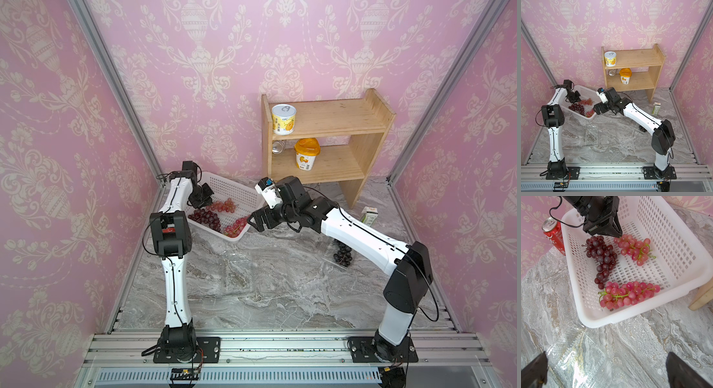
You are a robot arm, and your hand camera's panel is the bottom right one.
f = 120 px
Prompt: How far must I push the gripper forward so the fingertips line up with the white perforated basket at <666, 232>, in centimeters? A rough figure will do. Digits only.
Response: 26

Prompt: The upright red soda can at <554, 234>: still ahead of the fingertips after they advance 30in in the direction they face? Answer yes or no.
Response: No

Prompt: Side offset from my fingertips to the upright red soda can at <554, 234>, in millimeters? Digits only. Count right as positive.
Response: -156

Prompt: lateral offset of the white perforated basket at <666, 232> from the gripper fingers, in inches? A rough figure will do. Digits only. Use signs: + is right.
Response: 6

